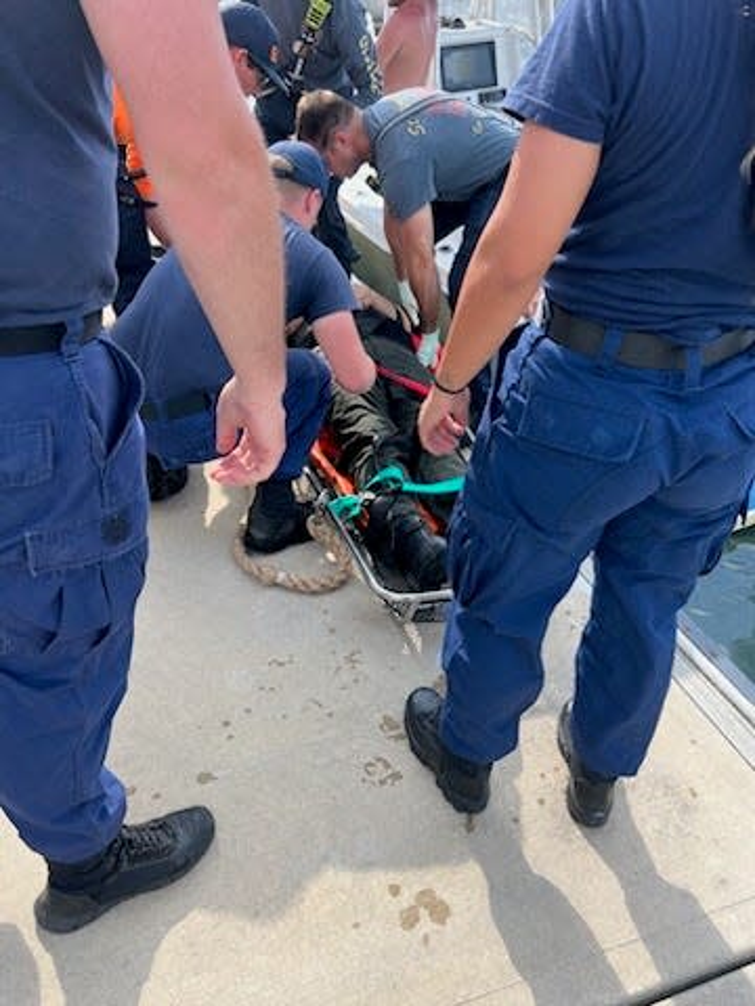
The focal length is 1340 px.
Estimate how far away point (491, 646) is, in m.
2.802
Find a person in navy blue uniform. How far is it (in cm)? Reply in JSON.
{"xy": [208, 367], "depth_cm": 349.8}
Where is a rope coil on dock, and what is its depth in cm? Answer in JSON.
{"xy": [296, 579], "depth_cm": 358.4}
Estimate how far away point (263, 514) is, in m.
3.722
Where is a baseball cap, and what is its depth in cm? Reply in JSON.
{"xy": [300, 164], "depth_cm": 362.9}
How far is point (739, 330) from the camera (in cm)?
254.1
